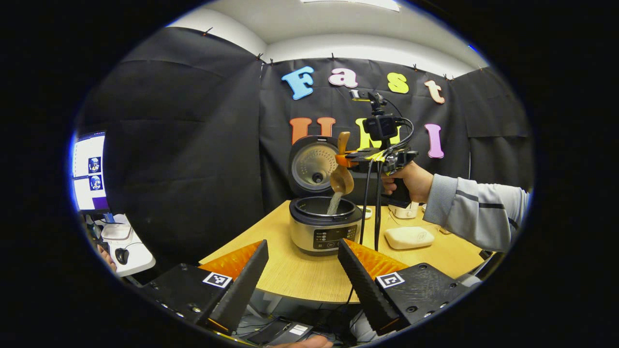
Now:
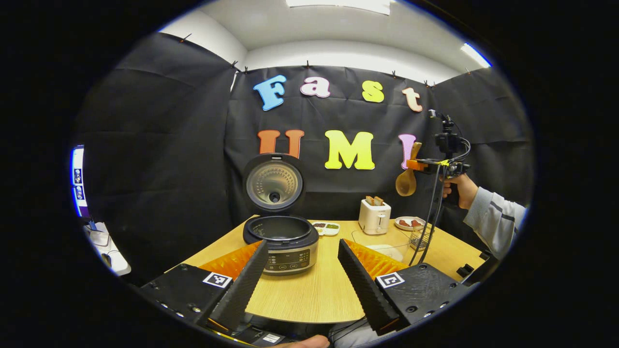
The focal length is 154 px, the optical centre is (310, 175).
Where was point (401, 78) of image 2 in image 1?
[422, 71]
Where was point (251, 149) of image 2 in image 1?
[284, 136]
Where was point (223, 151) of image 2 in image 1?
[258, 137]
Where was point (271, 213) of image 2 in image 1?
[314, 194]
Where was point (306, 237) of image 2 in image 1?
[352, 214]
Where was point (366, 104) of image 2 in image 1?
[393, 94]
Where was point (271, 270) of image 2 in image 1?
[317, 249]
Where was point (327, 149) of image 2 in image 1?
[358, 136]
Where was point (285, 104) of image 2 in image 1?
[314, 93]
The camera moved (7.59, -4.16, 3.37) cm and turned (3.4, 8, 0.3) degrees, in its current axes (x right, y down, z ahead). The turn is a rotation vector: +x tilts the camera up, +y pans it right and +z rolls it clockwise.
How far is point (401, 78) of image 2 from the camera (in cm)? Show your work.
Same point in image 1: (422, 71)
Lens distortion: too large to triangulate
Depth by eye ≈ 95.1 cm
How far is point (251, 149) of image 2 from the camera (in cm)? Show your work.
Same point in image 1: (284, 136)
Lens distortion: too large to triangulate
Depth by eye ≈ 99.5 cm
